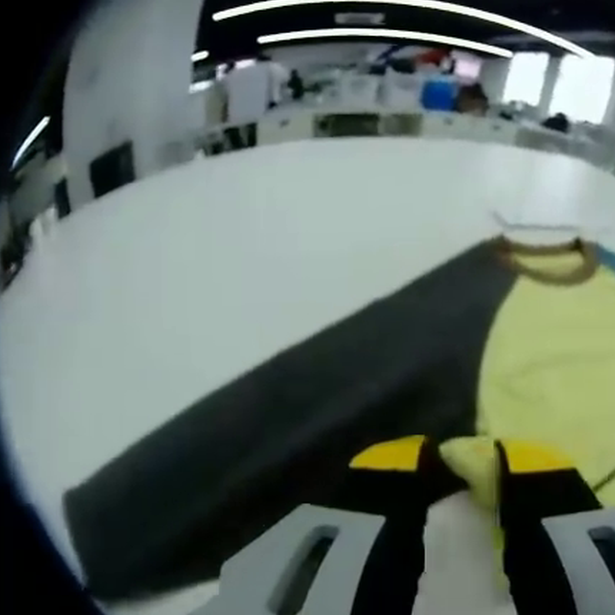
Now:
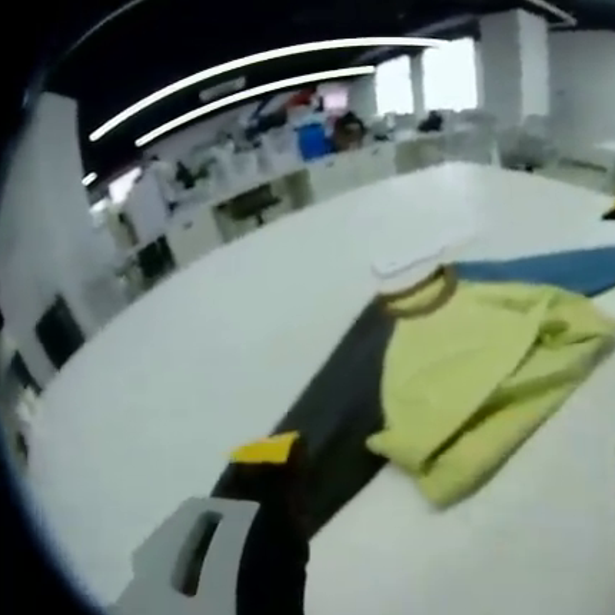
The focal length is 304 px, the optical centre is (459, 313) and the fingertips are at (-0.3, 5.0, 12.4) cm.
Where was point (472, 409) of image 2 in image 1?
out of view
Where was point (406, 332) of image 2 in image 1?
[528, 297]
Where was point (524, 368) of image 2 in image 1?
out of view
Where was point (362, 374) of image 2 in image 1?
[460, 325]
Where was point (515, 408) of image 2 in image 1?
out of view
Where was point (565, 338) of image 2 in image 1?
out of view
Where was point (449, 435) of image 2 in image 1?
[610, 468]
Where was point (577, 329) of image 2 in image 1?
out of view
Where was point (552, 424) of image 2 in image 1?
out of view
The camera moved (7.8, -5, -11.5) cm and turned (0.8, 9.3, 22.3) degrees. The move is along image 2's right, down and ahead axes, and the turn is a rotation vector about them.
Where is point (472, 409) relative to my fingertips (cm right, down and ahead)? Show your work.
In image 1: out of view, so can't triangulate
Depth ~ 26.4 cm
Right of the camera ~ 1.2 cm
Down from the camera ~ 8.7 cm
Offset = (right, down, depth) - fingertips = (1.2, 8.7, 26.4) - (-0.3, 5.0, 12.4) = (1.5, 3.7, 14.0) cm
Between the fingers? no
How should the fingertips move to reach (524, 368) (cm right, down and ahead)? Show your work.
In image 1: out of view, so can't triangulate
Depth ~ 31.4 cm
Right of the camera = (x - centre x) * depth / focal length = (524 - 459) * 31.4 / 304 = 6.7 cm
Down from the camera = (y - centre y) * depth / focal length = (368 - 313) * 31.4 / 304 = 5.7 cm
Offset = (right, down, depth) - fingertips = (6.7, 5.7, 31.4) - (-0.3, 5.0, 12.4) = (7.0, 0.7, 19.0) cm
Between the fingers? no
